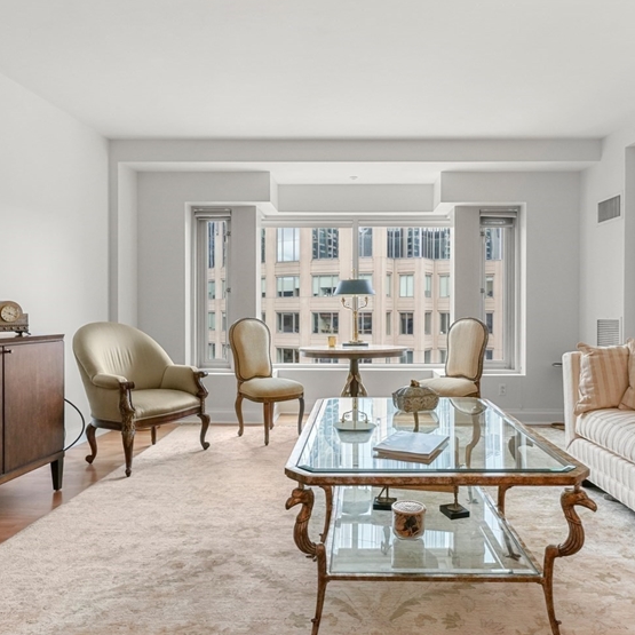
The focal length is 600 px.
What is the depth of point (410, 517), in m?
2.131
